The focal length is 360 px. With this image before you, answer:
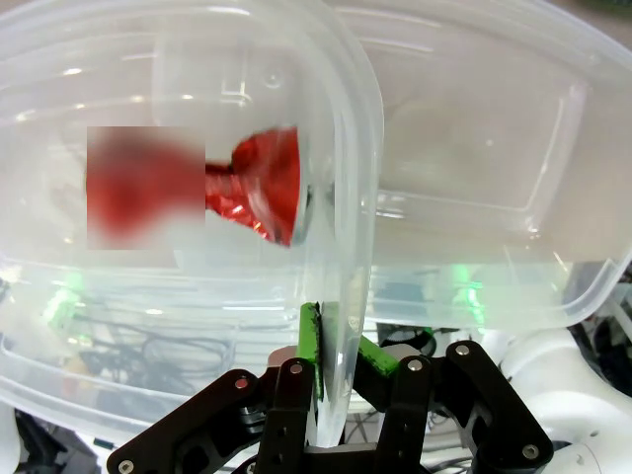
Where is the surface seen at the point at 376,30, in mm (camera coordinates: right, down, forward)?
(43, -152, 221)

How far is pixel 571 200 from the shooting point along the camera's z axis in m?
0.28

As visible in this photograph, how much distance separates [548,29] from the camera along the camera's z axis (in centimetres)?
20.4

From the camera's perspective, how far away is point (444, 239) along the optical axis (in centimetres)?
30.5

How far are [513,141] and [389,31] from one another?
135 mm

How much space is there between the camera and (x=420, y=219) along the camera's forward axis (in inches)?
11.90

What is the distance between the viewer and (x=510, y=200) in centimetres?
28.6

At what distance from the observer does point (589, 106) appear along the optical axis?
0.764ft

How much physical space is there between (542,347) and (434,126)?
29.3cm

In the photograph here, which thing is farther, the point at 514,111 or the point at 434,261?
the point at 434,261

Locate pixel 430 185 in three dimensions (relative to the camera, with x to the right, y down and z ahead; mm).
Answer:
(94, -49, 285)

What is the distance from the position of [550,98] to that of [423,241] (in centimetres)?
17.0

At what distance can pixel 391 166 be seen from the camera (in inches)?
10.93

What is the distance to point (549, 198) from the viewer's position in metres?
0.28

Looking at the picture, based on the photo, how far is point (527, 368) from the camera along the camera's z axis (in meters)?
0.35

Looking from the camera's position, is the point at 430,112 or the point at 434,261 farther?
the point at 434,261

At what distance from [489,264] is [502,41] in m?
0.20

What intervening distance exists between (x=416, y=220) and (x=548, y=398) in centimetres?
25.5

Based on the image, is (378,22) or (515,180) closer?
(378,22)

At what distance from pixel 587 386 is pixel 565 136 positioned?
0.27 m

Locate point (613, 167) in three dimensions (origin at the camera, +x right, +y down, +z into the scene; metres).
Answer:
(0.287, -0.074, 0.254)
